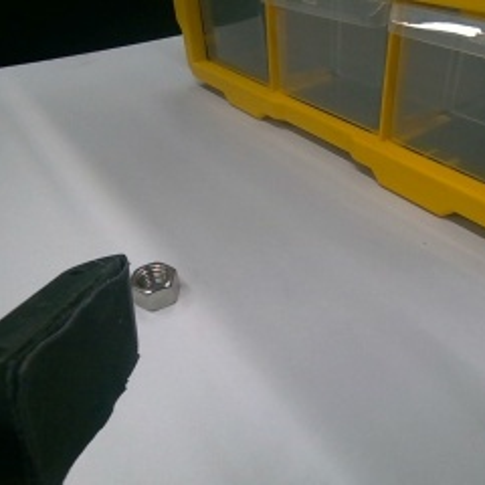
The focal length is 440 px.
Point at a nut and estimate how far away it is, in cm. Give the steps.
Pixel: (156, 285)
Opposite edges: (155, 263), (155, 310)
Size in the image = 310 - 263 = 47 px
Real size ≈ 2.3 cm
Depth = focal length × real size / size in the image = 440 × 2.3 / 47 = 21.5 cm
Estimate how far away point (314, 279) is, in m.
0.224
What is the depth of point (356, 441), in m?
0.158
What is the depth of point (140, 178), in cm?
30.9
